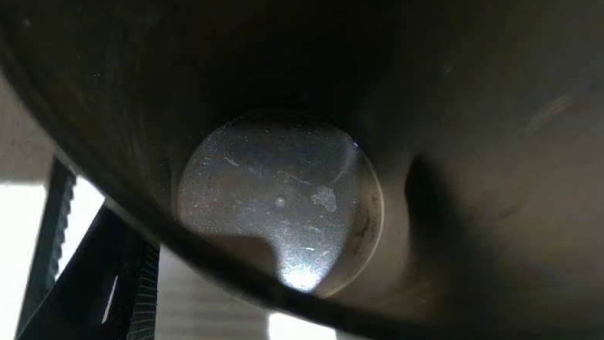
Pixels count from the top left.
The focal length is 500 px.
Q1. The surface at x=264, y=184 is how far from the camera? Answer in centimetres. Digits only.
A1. 14.4

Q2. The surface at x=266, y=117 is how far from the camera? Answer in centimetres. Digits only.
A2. 15.2

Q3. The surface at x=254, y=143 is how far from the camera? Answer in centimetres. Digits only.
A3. 14.9

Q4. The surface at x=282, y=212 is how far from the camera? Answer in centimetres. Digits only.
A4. 14.1

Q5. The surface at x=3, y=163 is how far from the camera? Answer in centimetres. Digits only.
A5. 22.8

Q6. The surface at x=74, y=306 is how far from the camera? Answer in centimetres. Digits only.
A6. 7.1

